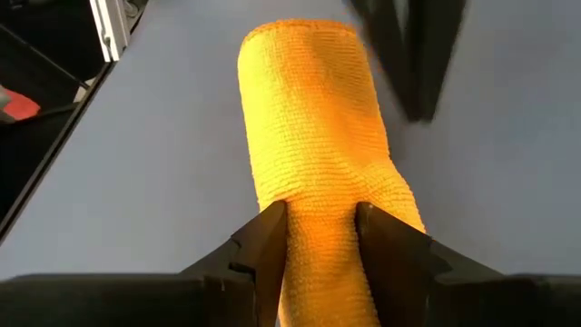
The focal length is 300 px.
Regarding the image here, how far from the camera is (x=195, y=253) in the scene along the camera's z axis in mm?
146

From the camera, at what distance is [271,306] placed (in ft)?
0.251

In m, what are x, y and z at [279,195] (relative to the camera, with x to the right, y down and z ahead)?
(-0.004, 0.011, 0.106)

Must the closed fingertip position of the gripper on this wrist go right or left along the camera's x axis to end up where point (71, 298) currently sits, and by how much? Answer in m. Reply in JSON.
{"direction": "left", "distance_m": 0.036}

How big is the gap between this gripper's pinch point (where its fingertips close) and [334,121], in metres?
0.037

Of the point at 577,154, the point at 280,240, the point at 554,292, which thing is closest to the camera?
the point at 554,292

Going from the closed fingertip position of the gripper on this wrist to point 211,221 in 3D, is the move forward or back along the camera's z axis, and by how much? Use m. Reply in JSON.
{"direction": "forward", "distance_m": 0.044}

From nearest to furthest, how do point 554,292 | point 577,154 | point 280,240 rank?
point 554,292
point 280,240
point 577,154

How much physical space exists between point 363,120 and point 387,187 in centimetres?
3.2

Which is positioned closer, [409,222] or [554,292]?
[554,292]

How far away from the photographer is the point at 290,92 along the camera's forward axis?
11.7 cm

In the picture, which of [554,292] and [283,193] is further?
[283,193]

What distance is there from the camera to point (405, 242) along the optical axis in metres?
0.072

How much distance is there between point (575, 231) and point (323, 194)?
9.6cm

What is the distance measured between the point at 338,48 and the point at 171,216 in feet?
0.403

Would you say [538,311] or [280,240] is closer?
[538,311]

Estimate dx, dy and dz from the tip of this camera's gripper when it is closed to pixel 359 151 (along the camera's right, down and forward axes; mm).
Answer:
(17, -24, 6)

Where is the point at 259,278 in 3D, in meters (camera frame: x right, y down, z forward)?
(-0.006, 0.024, 0.061)

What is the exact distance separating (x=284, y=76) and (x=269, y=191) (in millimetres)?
47

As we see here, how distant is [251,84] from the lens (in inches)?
4.87

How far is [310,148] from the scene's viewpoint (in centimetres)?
10.9

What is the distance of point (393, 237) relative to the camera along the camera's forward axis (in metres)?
0.075

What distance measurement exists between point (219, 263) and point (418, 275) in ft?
0.140

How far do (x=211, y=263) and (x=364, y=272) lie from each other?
0.179ft

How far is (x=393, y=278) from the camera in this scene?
0.074 m

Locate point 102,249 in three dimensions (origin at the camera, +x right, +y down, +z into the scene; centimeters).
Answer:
(-10.8, 4.9, 16.6)

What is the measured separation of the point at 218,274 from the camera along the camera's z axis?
0.056 metres
